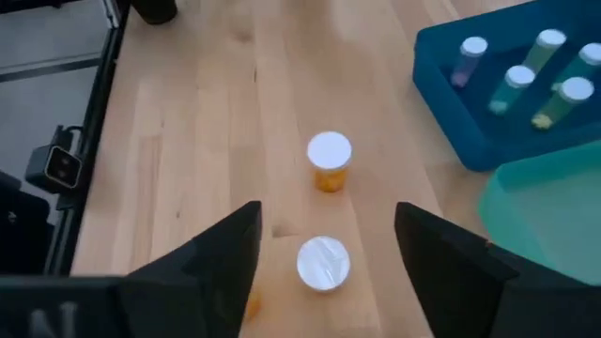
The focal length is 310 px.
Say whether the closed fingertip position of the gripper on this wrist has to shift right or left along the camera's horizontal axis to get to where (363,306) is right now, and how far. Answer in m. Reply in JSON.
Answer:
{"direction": "right", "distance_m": 0.052}

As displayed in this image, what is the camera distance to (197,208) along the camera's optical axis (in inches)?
14.41

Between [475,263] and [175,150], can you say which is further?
[175,150]

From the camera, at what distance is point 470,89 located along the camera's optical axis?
1.352 feet

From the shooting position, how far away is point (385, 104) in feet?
1.366

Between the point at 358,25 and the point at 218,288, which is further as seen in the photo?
the point at 358,25

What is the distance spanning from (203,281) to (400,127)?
37.6 cm

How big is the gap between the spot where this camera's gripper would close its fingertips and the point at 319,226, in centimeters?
23.9

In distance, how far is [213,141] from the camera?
1.351ft

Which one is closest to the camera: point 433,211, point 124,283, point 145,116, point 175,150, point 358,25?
point 124,283

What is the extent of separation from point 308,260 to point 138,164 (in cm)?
27.8

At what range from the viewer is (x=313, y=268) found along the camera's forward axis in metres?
0.258

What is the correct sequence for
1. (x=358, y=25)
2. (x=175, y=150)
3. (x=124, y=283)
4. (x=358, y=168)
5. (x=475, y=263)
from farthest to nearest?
(x=358, y=25) → (x=175, y=150) → (x=358, y=168) → (x=475, y=263) → (x=124, y=283)

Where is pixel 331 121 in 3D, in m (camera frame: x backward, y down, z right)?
(-0.411, -0.064, 0.042)

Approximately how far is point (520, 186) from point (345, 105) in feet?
0.750

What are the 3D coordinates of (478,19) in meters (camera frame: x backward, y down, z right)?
(-0.382, -0.189, 0.224)

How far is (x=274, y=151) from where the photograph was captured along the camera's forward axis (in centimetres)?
39.6

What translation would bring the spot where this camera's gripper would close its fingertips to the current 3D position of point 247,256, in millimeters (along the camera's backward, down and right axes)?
(20, 7, -26)

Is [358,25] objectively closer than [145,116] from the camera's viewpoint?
No

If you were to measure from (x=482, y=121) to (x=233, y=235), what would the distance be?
404 mm

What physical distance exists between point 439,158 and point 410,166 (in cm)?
3.7

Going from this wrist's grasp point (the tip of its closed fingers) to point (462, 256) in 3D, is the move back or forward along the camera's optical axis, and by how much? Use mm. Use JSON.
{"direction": "back", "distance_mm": 40}

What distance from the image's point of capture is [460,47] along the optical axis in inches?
14.68

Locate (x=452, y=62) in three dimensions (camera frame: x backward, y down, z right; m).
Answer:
(-0.427, -0.151, 0.213)

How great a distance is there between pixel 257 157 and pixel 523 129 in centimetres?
33.5

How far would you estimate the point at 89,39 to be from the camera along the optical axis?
23.74 inches

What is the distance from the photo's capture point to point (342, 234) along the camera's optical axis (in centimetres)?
33.7
